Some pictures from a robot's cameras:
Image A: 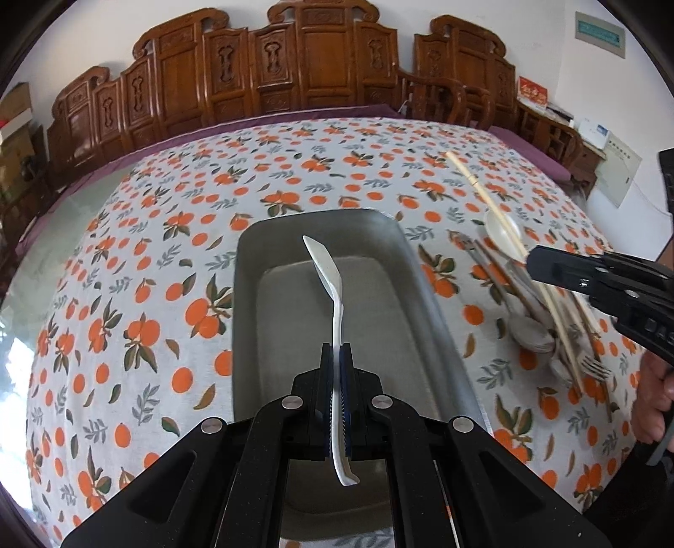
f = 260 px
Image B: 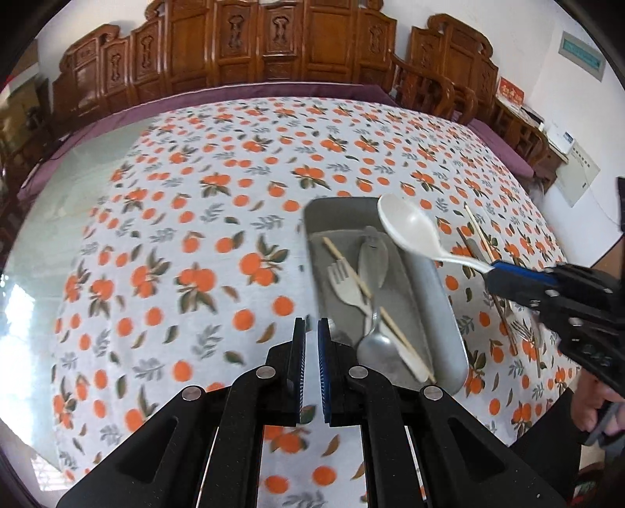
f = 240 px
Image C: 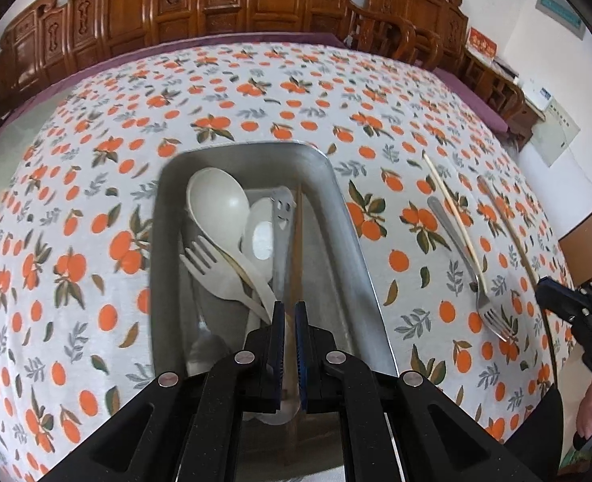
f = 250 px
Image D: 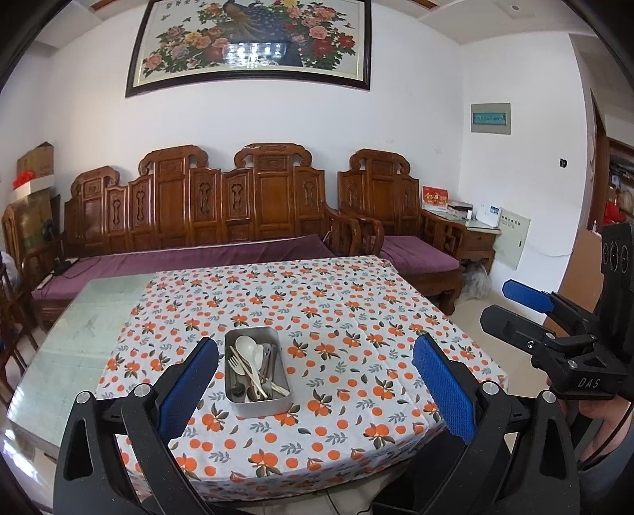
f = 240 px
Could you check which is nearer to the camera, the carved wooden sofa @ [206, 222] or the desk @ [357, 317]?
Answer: desk
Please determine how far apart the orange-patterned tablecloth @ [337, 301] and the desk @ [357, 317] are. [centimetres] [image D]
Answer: 9.7
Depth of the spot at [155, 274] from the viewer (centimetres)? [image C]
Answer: 12.2
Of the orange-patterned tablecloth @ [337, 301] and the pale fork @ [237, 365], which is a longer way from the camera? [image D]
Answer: orange-patterned tablecloth
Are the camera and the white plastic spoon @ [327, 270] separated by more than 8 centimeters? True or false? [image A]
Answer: true
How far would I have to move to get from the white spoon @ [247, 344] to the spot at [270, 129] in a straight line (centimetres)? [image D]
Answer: 145.4
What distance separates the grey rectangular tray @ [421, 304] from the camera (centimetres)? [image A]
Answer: 17.2
